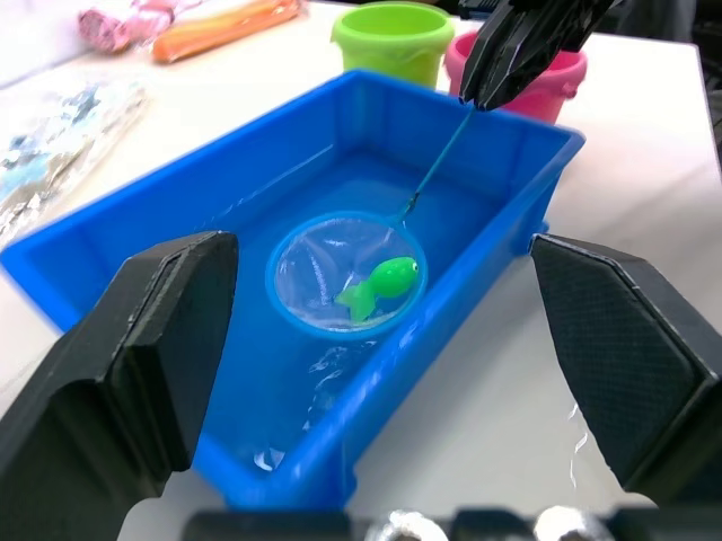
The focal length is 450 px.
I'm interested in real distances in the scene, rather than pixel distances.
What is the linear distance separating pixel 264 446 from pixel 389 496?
63mm

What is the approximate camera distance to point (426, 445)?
215 millimetres

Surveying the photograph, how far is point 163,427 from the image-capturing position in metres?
0.064

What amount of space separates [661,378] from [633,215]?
331 mm

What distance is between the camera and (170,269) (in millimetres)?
68

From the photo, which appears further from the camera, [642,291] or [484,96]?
[484,96]

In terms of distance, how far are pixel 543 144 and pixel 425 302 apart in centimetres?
16.1

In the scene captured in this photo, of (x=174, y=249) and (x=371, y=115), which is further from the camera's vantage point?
(x=371, y=115)

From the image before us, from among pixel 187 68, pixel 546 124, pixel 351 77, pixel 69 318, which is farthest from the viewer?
pixel 187 68

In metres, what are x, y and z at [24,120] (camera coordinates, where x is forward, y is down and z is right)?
(0.450, -0.153, -0.346)

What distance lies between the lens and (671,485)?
0.201 ft

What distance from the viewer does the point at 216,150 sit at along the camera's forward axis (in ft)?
0.904

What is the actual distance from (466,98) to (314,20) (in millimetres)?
589

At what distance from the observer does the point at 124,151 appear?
429mm

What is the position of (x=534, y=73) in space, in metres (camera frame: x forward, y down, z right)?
(0.220, -0.098, 0.087)

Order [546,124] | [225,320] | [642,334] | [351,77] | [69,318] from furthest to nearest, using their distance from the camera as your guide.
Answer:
[351,77] → [546,124] → [69,318] → [225,320] → [642,334]

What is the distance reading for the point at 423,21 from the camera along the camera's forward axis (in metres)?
0.435

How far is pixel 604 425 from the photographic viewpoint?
0.240ft

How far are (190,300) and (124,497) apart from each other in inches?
1.16

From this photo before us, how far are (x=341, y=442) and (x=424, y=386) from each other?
3.67 inches

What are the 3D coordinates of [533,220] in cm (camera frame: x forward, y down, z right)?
(27.4, -3.0, 10.7)

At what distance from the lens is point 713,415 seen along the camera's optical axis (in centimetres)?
5.5

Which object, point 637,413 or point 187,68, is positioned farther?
point 187,68
